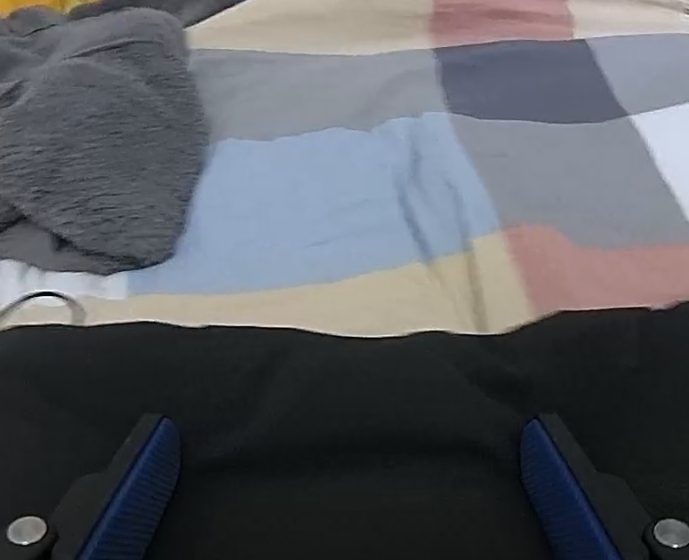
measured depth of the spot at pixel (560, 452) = 97 mm.
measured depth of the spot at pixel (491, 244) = 325 mm.
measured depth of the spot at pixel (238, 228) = 373 mm.
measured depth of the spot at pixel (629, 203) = 373 mm.
